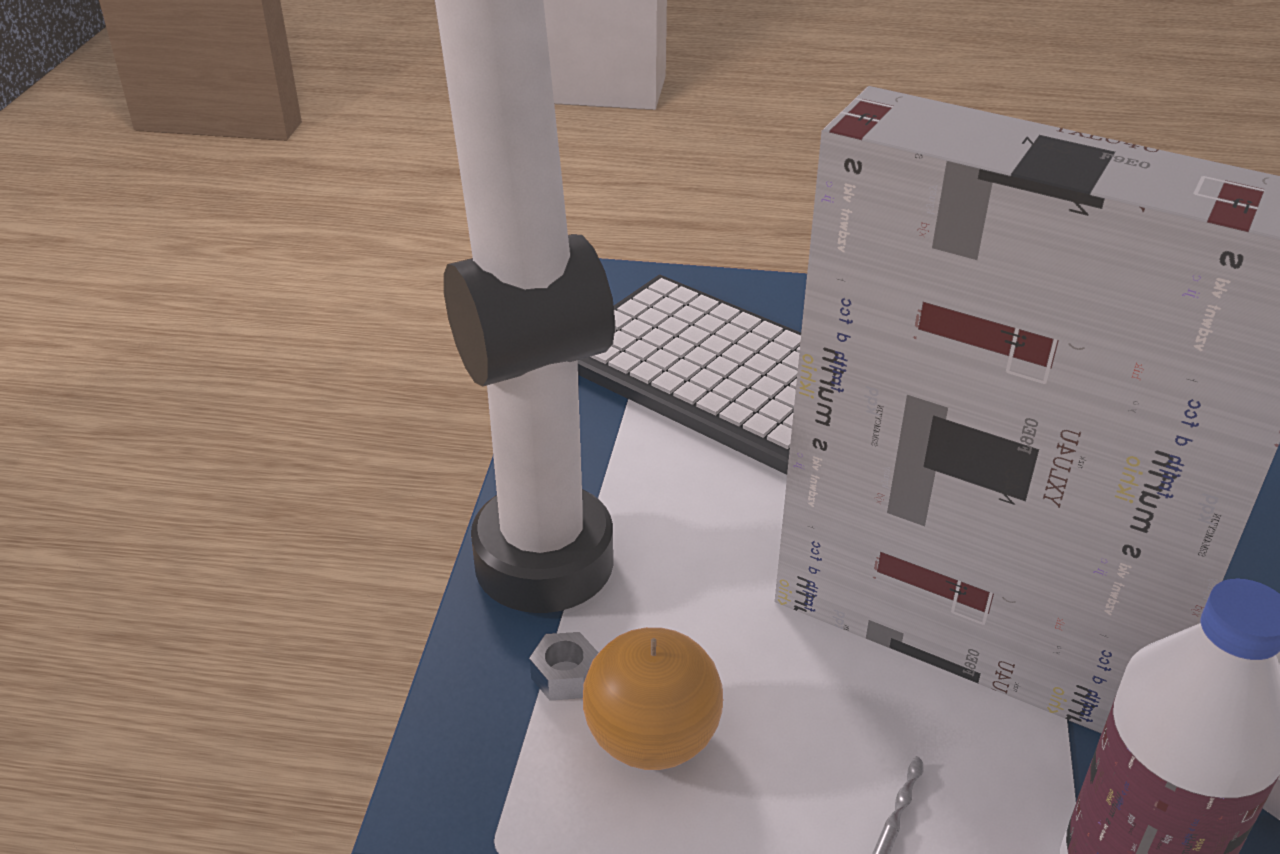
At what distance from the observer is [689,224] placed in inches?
91.87

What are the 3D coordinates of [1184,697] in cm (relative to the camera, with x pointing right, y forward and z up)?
(21.2, 49.0, -10.5)

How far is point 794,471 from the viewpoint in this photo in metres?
0.66

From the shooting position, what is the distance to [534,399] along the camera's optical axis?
63.9 cm

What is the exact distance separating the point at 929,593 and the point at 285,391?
1.46 metres

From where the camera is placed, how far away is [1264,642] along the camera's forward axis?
46.7 cm

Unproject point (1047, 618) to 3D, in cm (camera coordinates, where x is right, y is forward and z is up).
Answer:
(20.4, 62.8, -9.6)

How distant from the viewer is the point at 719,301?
0.95m

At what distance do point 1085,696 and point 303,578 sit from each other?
117.8cm

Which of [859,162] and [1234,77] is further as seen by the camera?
[1234,77]

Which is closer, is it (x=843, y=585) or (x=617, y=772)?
(x=617, y=772)

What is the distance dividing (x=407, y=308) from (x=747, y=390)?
1.35m

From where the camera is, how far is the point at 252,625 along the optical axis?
5.097ft

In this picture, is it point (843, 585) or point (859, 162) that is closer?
point (859, 162)

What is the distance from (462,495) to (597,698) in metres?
1.16

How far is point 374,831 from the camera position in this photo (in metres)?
0.61

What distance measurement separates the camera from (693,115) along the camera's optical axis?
8.861 ft

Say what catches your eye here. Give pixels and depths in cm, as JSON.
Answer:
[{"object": "nut", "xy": [558, 653], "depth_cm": 68.4}, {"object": "box", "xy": [1026, 394], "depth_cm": 56.2}]
